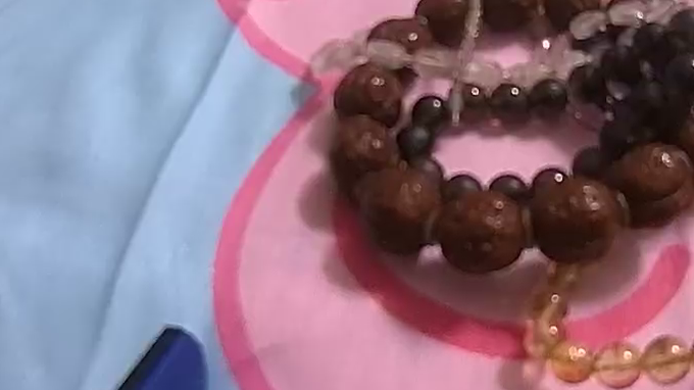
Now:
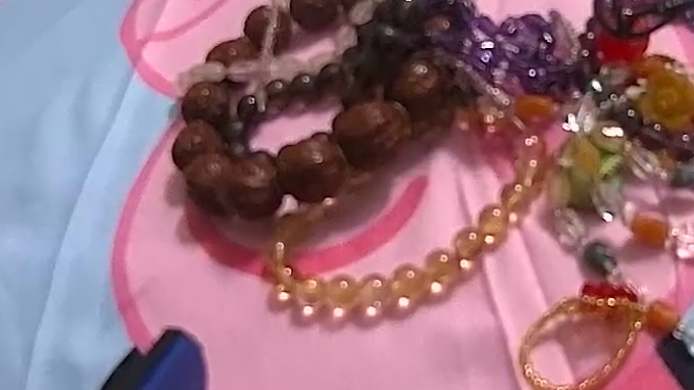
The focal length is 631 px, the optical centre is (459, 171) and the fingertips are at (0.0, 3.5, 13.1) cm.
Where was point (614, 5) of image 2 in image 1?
out of view
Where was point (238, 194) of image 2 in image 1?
[477, 239]
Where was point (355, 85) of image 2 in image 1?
[621, 118]
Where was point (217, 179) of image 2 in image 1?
[426, 207]
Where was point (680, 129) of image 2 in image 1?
out of view
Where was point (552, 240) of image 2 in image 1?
out of view
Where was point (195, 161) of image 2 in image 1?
[379, 175]
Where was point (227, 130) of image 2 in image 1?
[407, 138]
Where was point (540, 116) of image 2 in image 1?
out of view
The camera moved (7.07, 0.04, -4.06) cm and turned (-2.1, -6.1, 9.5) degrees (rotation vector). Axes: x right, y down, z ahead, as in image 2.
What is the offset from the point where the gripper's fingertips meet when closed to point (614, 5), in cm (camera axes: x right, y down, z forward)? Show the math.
In image 1: out of view, so can't triangulate
Depth ~ 16.4 cm
Right of the camera ~ 4.2 cm
Down from the camera ~ -4.5 cm
Offset = (right, down, depth) - fingertips = (4.2, -4.5, 16.4) - (0.0, 3.5, 13.1) = (4.2, -8.0, 3.3) cm
Between the fingers? no
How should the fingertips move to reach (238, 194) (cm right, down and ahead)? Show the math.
In image 1: (477, 239)
Lens distortion: small
With the camera's turn undone = (477, 239) rotated by (2.1, 6.1, -9.5) degrees = (553, 207)
Parallax in x = 553 - 238 = 315 px
Pixels from centre = 553 - 459 = 94 px
Depth = (focal length * move right - pixels from centre * move ahead) / parallax = (631 * 7.07 - 94 * (-4.06)) / 315 = (4461.17 - (-381.64)) / 315 = 4842.81 / 315 = 15.4 cm
Right of the camera ~ -5.6 cm
Down from the camera ~ 0.6 cm
Offset = (right, down, depth) - fingertips = (-5.6, 0.6, 15.4) - (0.0, 3.5, 13.1) = (-5.6, -2.9, 2.3) cm
Between the fingers? no
